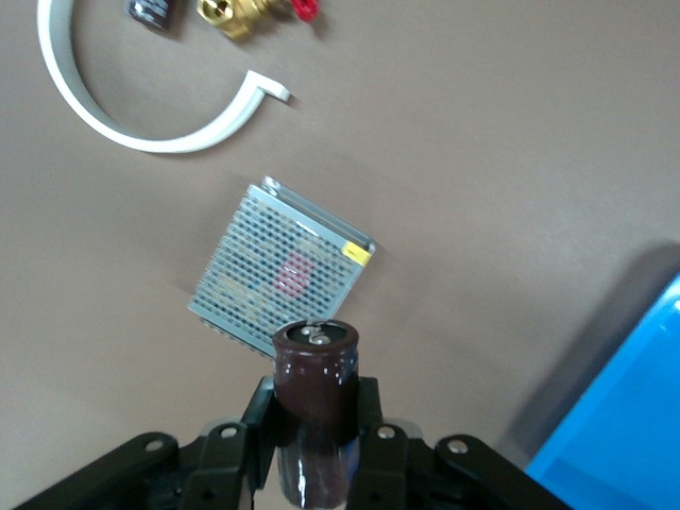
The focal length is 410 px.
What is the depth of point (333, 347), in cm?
13.6
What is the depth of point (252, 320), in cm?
31.8
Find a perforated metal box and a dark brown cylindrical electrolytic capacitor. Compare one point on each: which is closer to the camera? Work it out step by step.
Perforated metal box: at (287, 262), depth ≈ 30.4 cm
Dark brown cylindrical electrolytic capacitor: at (317, 361), depth ≈ 13.4 cm
Depths: 13.4 < 30.4
Closer to the camera: dark brown cylindrical electrolytic capacitor
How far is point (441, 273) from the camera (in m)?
0.340
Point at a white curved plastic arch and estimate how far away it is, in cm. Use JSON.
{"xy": [244, 106], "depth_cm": 29.7}
